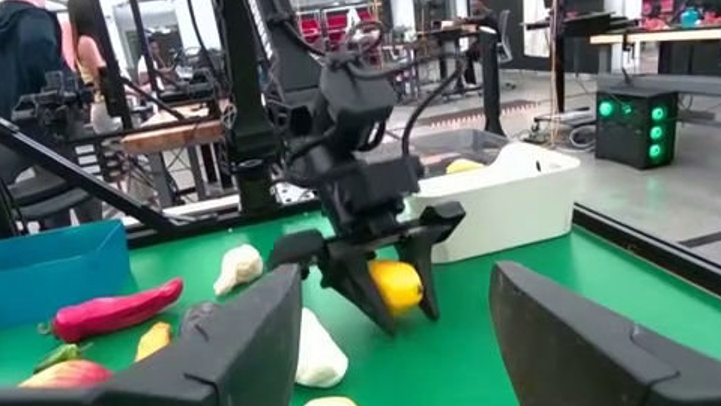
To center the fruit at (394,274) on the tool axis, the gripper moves 3.1 centimeters to the right and 14.4 centimeters down.
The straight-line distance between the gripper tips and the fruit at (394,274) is 30.7 centimeters.
